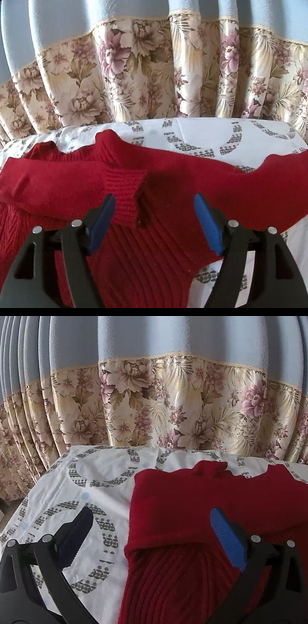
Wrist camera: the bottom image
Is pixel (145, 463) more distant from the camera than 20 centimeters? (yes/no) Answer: yes
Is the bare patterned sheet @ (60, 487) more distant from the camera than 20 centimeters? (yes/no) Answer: yes
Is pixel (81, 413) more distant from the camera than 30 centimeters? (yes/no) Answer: yes
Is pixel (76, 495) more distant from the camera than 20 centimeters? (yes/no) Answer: yes
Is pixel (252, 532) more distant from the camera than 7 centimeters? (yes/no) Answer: yes
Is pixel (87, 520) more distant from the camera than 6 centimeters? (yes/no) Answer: yes
